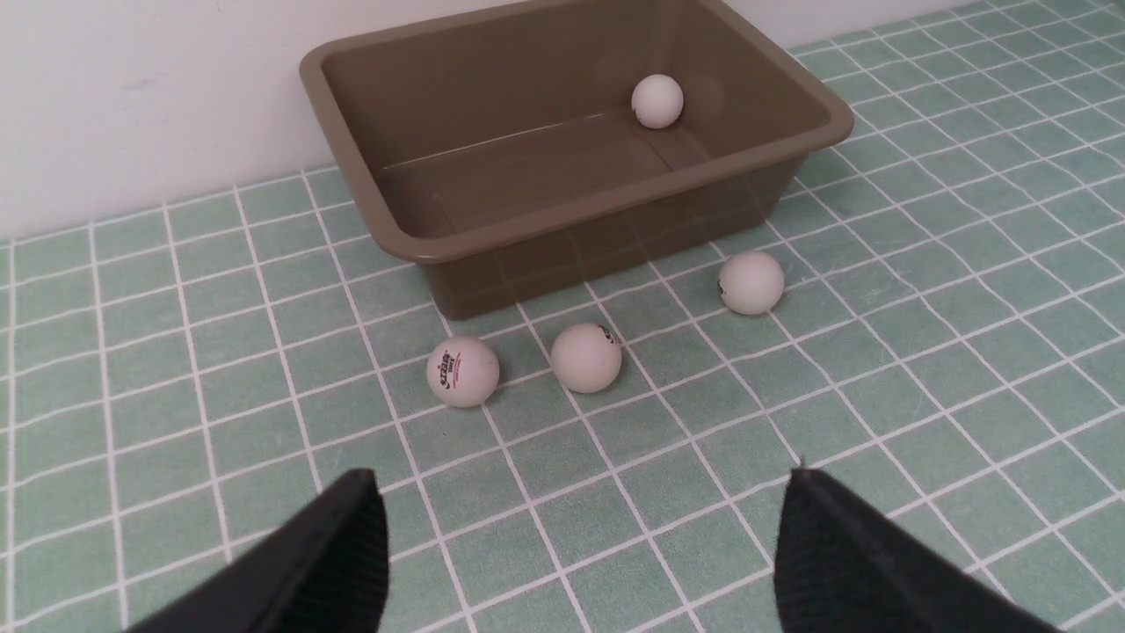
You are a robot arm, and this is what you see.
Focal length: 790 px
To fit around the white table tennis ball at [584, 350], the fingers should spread 1.5 inches.
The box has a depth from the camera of 22.6 inches.
